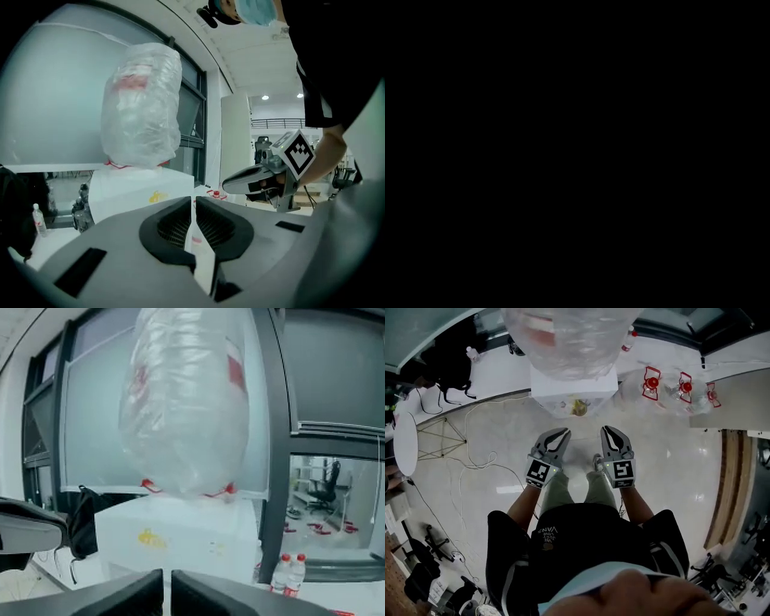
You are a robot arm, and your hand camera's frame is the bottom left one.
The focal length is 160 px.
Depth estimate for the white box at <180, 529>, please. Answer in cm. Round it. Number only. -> 22
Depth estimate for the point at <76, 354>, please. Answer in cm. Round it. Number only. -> 134
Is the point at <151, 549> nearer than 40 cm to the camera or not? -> Yes
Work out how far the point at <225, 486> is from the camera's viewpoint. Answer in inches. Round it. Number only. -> 12
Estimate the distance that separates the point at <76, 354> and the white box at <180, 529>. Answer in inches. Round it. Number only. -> 81
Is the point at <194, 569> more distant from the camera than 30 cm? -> No
